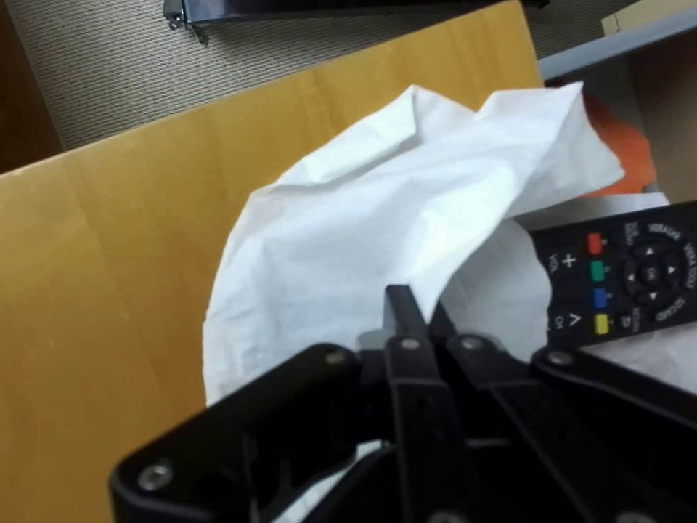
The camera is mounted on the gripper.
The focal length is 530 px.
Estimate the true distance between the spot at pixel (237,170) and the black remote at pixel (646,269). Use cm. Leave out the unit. 16.6
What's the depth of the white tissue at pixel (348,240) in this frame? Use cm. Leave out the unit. 17.2
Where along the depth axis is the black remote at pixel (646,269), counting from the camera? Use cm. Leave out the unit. 22.2
